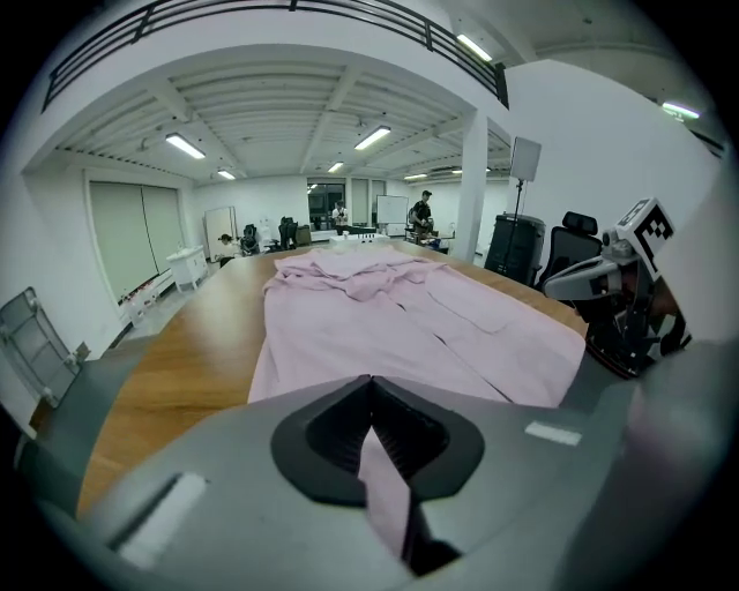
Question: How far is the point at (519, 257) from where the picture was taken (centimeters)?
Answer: Roughly 156.6 centimeters

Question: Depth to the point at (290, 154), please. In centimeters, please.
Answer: Roughly 356.7 centimeters

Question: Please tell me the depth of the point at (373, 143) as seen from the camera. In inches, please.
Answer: Roughly 135.9 inches

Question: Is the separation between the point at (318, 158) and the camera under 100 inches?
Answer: Nope

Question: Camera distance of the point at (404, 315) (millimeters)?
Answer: Roughly 312 millimeters

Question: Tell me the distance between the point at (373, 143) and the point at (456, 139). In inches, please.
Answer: Roughly 75.4 inches

